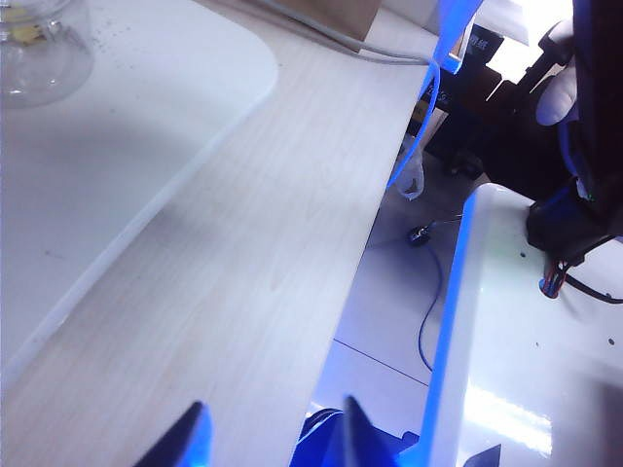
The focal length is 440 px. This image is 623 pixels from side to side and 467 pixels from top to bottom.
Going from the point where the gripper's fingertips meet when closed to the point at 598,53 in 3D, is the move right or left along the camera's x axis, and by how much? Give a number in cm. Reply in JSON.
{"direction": "right", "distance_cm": 16.1}

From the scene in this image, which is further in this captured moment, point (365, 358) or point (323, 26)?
point (365, 358)

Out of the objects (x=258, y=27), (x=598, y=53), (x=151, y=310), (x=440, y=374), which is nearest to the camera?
(x=598, y=53)

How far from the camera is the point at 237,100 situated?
33.8 cm

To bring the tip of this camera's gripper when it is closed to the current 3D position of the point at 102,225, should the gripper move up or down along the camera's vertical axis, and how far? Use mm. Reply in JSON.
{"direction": "up", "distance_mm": 43}

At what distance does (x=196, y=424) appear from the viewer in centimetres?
8.8

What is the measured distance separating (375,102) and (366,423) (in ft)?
1.432

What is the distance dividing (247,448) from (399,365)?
3.139 feet

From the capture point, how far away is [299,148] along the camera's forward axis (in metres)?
0.412

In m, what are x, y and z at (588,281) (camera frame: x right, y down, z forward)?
(0.262, 0.046, 0.434)

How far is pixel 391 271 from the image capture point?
1311 mm

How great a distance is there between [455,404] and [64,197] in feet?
0.979

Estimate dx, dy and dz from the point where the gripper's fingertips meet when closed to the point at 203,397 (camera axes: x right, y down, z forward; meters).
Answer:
(-0.063, 0.064, 0.183)

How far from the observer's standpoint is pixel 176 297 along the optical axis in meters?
0.305

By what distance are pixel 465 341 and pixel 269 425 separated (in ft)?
0.579

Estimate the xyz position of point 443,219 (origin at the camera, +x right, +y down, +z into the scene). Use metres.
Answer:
(0.413, -0.051, 1.477)

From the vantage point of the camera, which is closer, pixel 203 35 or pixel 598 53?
pixel 598 53

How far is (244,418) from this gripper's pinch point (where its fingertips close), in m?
0.204

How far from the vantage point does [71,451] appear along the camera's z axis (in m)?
0.243

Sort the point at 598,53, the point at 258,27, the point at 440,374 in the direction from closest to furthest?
the point at 598,53, the point at 440,374, the point at 258,27

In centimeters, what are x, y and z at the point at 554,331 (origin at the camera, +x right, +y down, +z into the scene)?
(20.6, 8.5, 39.1)

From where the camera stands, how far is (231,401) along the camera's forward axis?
28.2 cm

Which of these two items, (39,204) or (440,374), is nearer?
(39,204)

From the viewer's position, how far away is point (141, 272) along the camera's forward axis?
306 mm

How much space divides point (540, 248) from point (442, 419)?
20.1 centimetres

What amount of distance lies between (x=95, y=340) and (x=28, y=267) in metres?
0.068

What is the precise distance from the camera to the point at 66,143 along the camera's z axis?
10.76 inches
